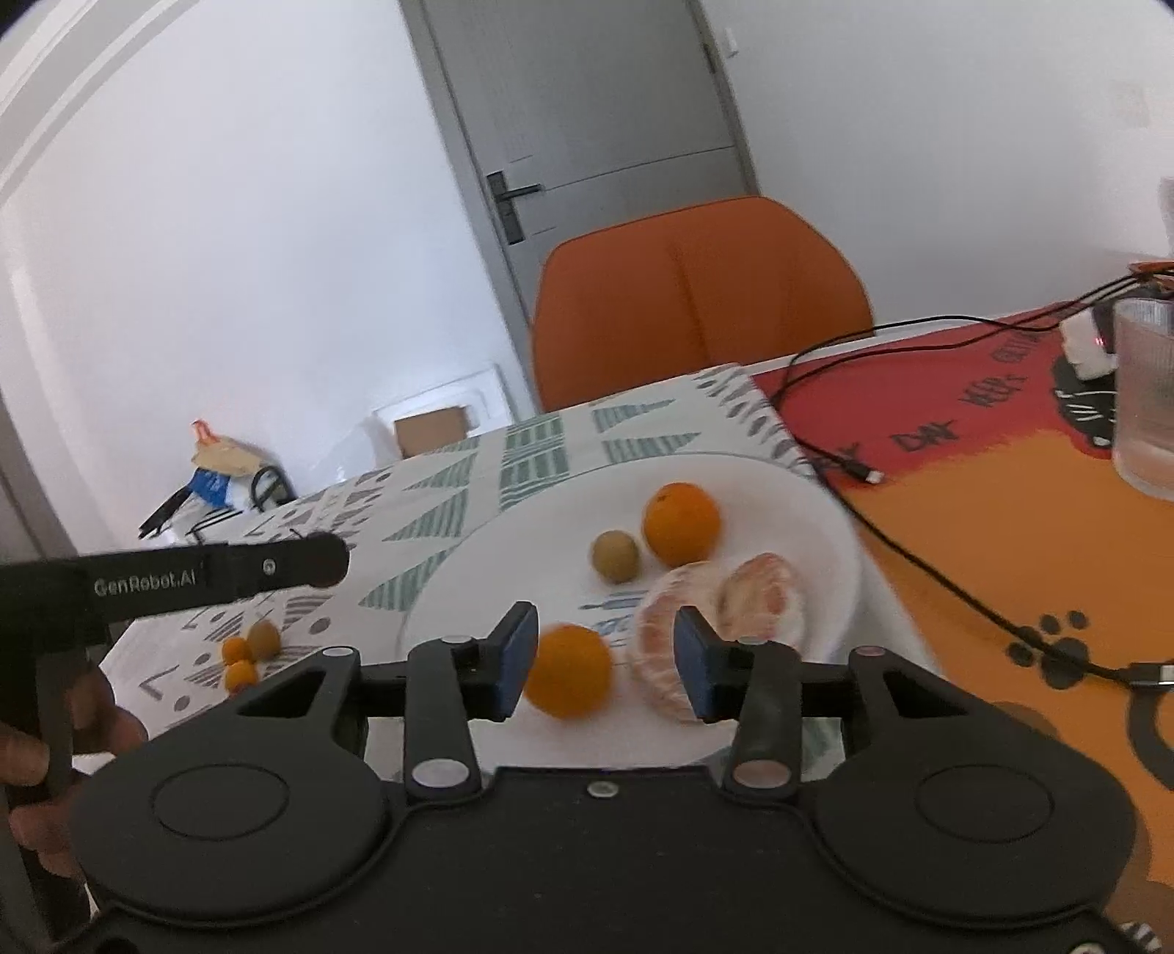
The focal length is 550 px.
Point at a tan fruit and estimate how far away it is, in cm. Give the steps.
Location: (615, 556)
Opposite edges: (612, 531), (619, 583)
Size in the image = √((619 - 612)² + (583 - 531)²) = 52 px
True size ≈ 2.7 cm
Distance = focal length · true size / size in the image = 550 · 2.7 / 52 = 28.6 cm
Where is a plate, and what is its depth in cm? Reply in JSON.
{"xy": [793, 505], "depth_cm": 24.6}
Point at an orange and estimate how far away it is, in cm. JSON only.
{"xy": [570, 669], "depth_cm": 20.0}
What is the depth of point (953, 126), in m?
0.569
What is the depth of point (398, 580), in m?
0.340
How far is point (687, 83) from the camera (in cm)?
133.6
